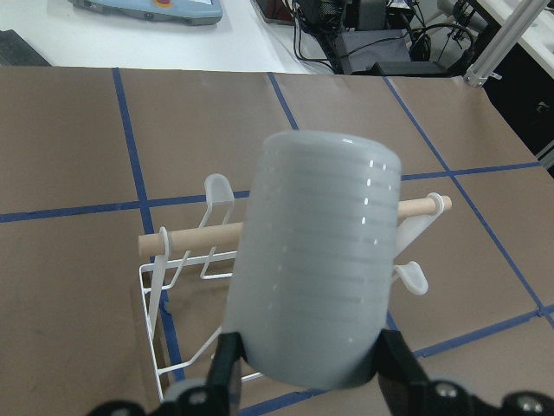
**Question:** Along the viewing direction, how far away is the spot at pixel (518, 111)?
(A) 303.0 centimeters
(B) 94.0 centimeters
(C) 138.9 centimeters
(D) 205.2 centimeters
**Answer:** C

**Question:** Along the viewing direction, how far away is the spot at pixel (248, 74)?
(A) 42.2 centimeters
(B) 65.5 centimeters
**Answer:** B

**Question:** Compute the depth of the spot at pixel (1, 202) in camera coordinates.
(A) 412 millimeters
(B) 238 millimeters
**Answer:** A

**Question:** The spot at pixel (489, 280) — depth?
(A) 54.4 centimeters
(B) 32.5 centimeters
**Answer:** A

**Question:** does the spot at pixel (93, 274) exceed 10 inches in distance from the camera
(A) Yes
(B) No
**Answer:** A

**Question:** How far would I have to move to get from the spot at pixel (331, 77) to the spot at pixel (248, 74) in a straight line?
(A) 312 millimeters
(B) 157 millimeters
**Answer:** B

